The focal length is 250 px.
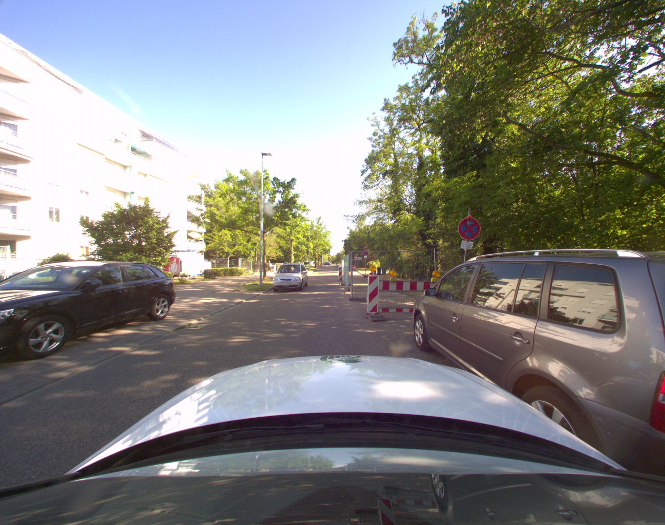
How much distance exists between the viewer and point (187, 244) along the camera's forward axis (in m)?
33.8

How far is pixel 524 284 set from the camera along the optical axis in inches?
86.8

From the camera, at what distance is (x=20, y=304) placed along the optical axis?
12.6 feet

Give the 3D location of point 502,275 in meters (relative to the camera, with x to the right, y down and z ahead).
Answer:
(1.63, 0.14, 2.45)

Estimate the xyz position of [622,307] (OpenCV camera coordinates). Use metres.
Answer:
(1.66, 0.27, 1.45)

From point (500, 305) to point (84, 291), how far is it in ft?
22.6

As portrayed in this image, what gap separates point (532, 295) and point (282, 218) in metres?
20.8

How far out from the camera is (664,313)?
1303mm

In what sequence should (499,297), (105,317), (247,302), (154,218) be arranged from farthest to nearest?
(154,218), (247,302), (105,317), (499,297)

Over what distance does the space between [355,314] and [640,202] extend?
7445mm

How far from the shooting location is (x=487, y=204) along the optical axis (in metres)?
6.91

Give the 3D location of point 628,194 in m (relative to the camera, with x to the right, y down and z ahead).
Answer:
(5.95, -1.34, 5.08)

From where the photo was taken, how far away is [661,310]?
4.33ft

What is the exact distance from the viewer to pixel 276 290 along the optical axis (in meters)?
14.7

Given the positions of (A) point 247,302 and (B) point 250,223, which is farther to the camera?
(B) point 250,223

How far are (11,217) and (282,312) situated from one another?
22175 mm

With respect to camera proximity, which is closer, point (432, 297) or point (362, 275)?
point (432, 297)

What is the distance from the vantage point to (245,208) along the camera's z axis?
64.3 feet

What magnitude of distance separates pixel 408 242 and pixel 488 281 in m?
11.7

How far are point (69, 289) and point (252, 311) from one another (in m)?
4.32

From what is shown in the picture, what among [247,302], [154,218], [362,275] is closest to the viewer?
[247,302]

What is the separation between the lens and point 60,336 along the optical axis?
4.37 metres

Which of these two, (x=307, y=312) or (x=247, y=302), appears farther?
(x=247, y=302)
